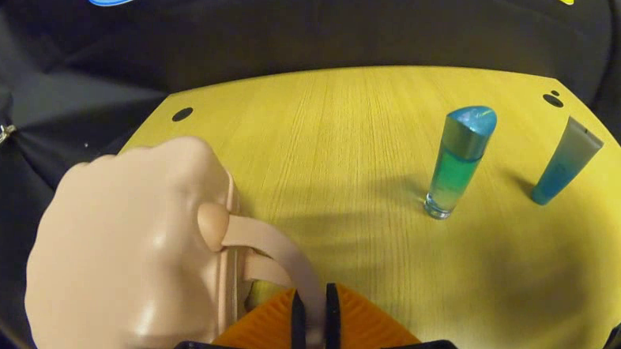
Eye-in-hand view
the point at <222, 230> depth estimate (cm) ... 15
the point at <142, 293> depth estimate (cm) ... 10
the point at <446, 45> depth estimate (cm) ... 40
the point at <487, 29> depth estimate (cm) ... 34
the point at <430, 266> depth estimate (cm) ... 22
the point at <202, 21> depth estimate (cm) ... 37
